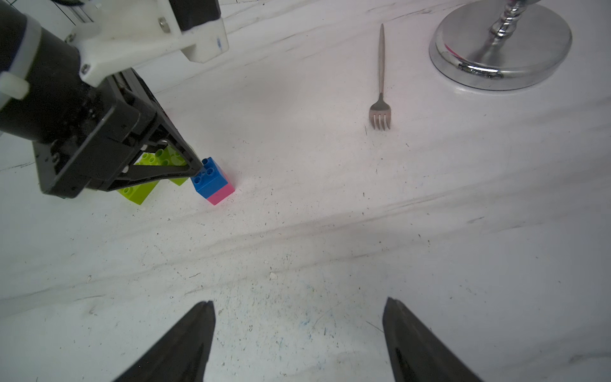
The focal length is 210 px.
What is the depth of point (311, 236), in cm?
23.6
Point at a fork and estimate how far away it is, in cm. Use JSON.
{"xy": [380, 109], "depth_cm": 28.5}
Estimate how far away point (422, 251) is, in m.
0.210
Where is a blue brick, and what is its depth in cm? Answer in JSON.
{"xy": [208, 180], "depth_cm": 24.7}
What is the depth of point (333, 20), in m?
0.402
